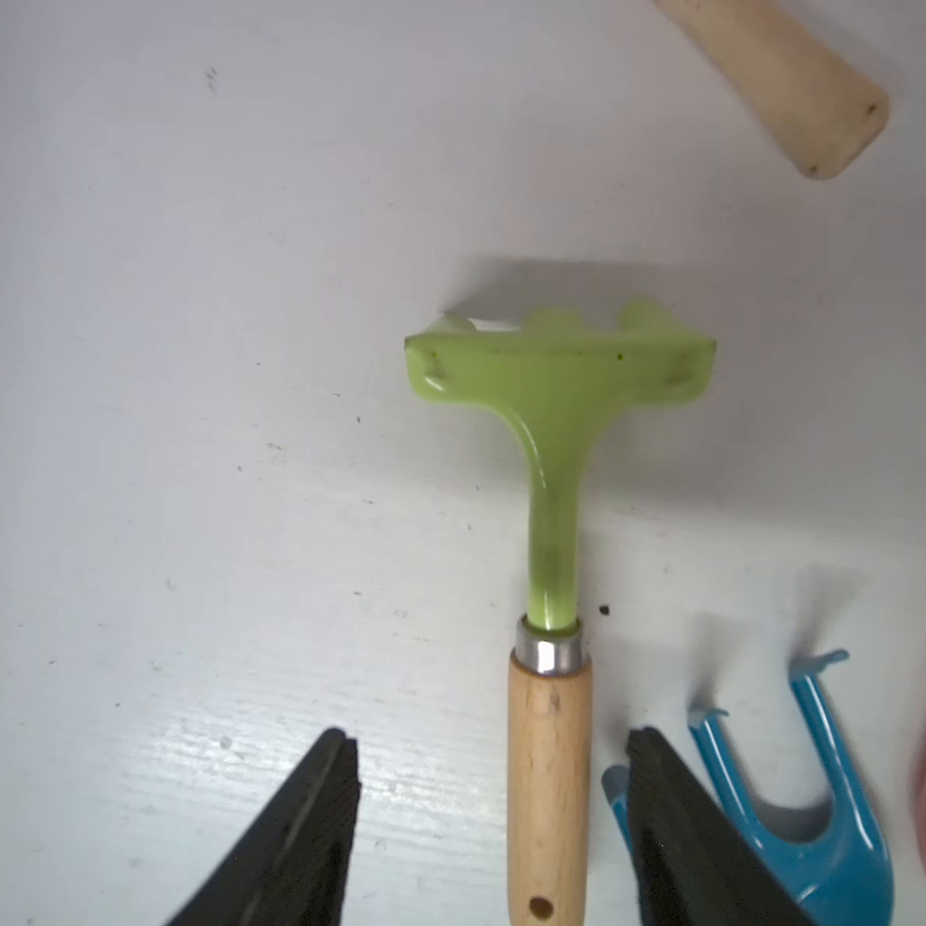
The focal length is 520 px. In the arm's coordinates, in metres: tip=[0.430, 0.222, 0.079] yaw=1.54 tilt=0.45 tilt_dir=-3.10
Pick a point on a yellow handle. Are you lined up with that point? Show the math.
Yellow handle: at (548, 699)
Spot straight below the gripper: (491, 632)
Offset right in the image ≈ 0.015 m
Offset up in the image ≈ -0.007 m
Image right, in the arm's axes = (cos(yaw), sin(yaw)) = (cos(1.54), sin(1.54)) = (0.031, 1.000)
Image up, in the arm's axes = (-sin(yaw), cos(yaw)) = (-1.000, 0.031)
Move = offset right · image right + offset up · image up = 0.015 · (0.031, 1.000) + (-0.007) · (-1.000, 0.031) = (0.007, 0.015) m
New position = tip + move = (0.430, 0.222) + (0.007, 0.015) = (0.437, 0.237) m
Length of the move = √(0.007² + 0.015²) = 0.017 m
Lined up (within 0.02 m)? 0.017 < 0.02, so yes
